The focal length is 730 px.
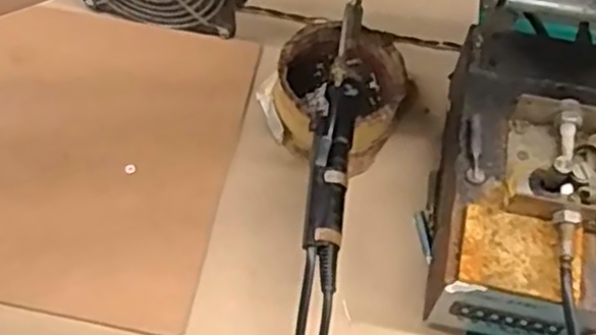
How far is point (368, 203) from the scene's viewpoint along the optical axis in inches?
18.96

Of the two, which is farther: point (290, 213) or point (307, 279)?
point (290, 213)

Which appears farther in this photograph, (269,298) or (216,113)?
(216,113)

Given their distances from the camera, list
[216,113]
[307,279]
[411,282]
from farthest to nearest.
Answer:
[216,113]
[411,282]
[307,279]

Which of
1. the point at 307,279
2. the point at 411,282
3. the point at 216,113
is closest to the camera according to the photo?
the point at 307,279

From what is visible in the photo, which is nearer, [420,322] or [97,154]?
[420,322]

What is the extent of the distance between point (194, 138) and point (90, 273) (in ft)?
0.368

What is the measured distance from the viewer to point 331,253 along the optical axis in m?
0.404

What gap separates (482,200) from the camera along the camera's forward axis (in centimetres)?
39.9

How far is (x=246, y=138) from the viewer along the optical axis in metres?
0.494

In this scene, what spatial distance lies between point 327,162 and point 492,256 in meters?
0.107

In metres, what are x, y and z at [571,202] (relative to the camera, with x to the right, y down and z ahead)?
(0.138, 0.018, 0.380)

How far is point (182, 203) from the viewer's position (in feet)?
1.534

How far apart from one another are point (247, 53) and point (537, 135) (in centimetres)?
21.3

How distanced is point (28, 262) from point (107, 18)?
0.197 m

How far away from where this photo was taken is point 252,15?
1.782ft

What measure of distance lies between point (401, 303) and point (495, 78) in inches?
5.75

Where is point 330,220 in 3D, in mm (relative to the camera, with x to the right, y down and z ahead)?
(18, 29, 410)

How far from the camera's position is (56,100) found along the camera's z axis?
1.661ft

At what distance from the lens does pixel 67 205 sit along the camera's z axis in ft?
1.531

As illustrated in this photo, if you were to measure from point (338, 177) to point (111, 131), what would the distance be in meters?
0.169

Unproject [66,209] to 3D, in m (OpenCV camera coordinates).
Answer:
(-0.148, 0.027, 0.465)

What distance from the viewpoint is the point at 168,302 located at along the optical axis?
0.435 meters
